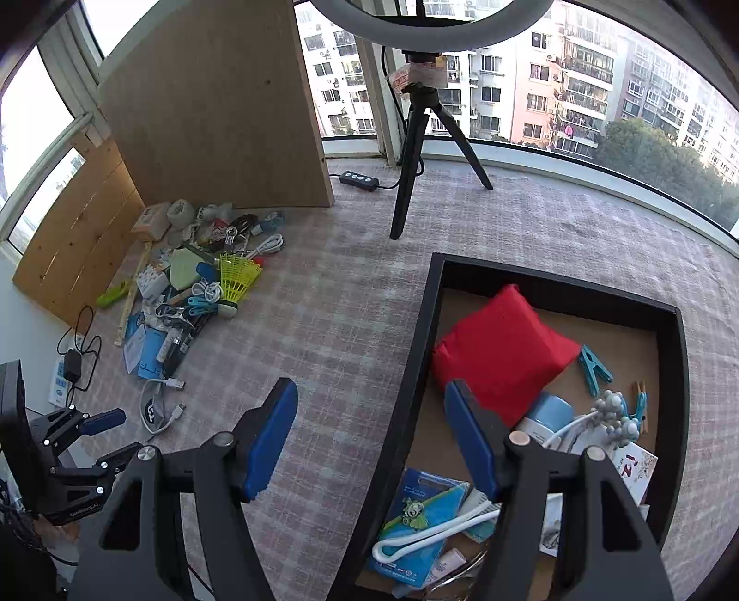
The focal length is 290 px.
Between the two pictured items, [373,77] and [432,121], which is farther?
[432,121]

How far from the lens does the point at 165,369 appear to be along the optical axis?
305 mm

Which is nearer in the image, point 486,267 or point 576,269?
point 486,267

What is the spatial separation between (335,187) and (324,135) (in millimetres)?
142

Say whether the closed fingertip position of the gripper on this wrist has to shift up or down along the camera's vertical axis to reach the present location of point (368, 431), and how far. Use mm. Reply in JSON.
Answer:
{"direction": "down", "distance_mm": 79}

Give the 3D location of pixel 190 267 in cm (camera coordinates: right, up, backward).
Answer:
(-28.3, 6.3, -37.9)

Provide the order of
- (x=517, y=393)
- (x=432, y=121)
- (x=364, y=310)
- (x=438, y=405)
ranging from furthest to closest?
(x=432, y=121) → (x=364, y=310) → (x=438, y=405) → (x=517, y=393)

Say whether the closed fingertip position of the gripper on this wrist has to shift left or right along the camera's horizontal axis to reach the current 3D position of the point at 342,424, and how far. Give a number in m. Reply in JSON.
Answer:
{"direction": "left", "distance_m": 0.028}

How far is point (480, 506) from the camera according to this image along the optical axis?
17.5 cm

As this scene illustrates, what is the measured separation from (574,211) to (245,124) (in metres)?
0.50

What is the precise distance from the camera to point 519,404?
20.0 cm

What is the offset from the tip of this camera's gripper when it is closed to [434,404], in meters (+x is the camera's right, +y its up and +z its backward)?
(0.058, -0.052, -0.118)

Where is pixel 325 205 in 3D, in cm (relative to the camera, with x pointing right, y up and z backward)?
(-6.7, 15.4, -40.2)

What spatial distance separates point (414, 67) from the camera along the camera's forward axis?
8.16 inches

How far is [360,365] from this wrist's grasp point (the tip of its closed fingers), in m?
0.15

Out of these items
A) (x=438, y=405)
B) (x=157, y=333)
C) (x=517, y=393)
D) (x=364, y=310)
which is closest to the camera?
(x=517, y=393)

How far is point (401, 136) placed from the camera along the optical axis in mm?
389

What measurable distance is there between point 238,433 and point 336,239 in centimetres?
31.9

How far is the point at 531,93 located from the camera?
0.28 metres

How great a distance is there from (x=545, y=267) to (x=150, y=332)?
0.54 m

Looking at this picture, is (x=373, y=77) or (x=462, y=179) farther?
(x=462, y=179)

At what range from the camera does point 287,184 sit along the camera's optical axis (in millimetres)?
389

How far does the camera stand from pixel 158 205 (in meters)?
0.48

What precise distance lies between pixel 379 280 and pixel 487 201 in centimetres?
19.6

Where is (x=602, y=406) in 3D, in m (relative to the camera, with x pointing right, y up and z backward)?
(0.192, -0.082, -0.166)

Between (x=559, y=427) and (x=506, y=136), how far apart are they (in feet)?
1.41

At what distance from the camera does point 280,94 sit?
10.75 inches
